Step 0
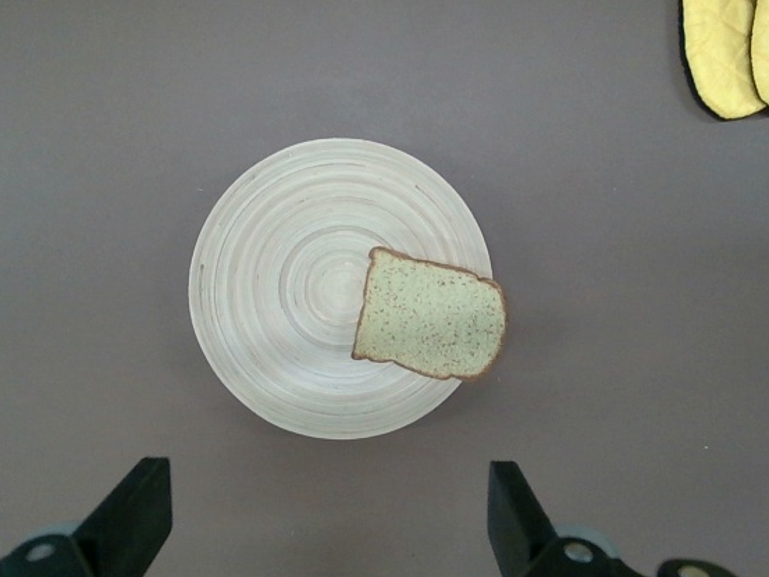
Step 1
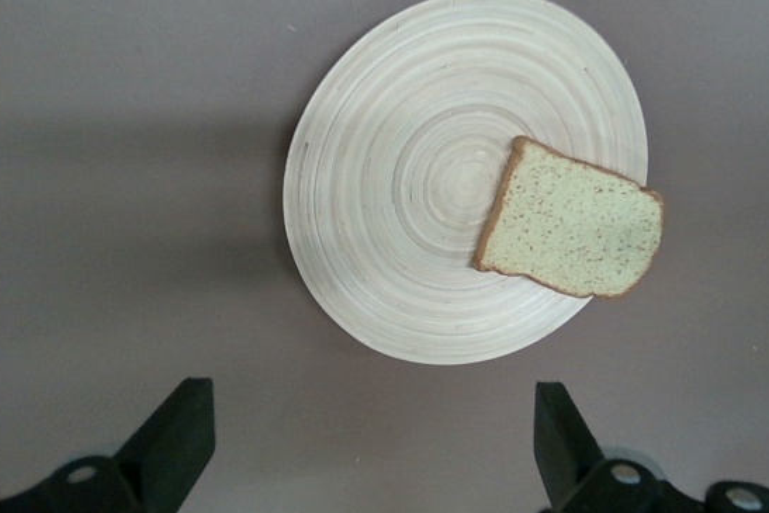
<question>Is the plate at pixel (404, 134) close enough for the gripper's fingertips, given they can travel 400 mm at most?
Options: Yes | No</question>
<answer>Yes</answer>
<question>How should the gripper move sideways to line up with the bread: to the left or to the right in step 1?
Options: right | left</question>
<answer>right</answer>
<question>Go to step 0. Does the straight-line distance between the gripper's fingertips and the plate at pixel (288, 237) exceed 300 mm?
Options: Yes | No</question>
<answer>Yes</answer>
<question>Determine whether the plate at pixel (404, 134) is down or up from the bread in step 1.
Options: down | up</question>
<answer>up</answer>
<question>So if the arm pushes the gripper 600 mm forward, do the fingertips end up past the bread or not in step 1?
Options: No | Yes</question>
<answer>Yes</answer>
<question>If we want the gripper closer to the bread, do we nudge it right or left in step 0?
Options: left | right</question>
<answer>right</answer>
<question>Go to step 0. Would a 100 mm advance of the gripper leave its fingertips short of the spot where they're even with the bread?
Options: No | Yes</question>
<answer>Yes</answer>
